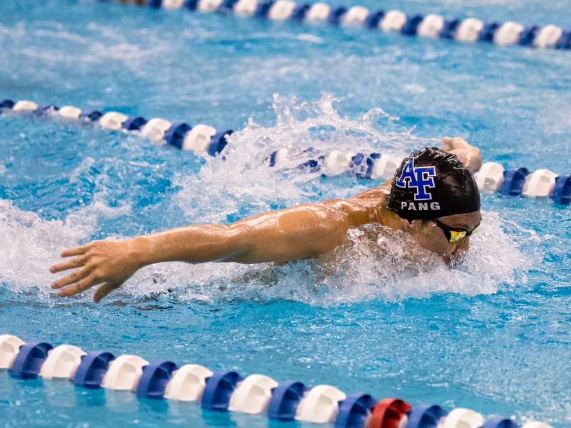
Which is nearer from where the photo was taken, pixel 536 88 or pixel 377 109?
pixel 377 109

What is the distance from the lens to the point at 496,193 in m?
8.91

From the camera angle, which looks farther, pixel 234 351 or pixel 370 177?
pixel 370 177

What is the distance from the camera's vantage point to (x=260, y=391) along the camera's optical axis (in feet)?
17.1

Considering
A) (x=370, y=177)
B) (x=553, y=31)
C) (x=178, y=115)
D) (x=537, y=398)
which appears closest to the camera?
(x=537, y=398)

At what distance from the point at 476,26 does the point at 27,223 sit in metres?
7.18

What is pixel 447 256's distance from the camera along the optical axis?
6.49 metres

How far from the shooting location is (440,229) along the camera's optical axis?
6.12 meters

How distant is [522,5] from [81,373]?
1152 centimetres

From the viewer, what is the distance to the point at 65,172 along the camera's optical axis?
917 cm

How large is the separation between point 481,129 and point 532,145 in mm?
546

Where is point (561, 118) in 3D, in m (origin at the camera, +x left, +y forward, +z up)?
(-1.81, 10.59, 0.63)

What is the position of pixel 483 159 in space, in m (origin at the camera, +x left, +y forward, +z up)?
(-1.18, 9.63, 0.32)

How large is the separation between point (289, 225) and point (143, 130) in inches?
186

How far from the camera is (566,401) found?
5188mm

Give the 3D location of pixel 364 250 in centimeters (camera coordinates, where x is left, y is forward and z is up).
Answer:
(-31, 631, -14)

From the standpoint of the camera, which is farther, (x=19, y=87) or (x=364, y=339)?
(x=19, y=87)

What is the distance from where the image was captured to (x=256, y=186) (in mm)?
8827

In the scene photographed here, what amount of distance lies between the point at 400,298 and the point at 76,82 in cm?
627

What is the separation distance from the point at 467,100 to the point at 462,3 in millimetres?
5684

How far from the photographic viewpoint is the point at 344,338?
6.09 meters

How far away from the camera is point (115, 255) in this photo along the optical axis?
15.8 feet

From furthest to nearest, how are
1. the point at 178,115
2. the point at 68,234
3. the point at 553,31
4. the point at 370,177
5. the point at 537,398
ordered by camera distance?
the point at 553,31, the point at 178,115, the point at 370,177, the point at 68,234, the point at 537,398
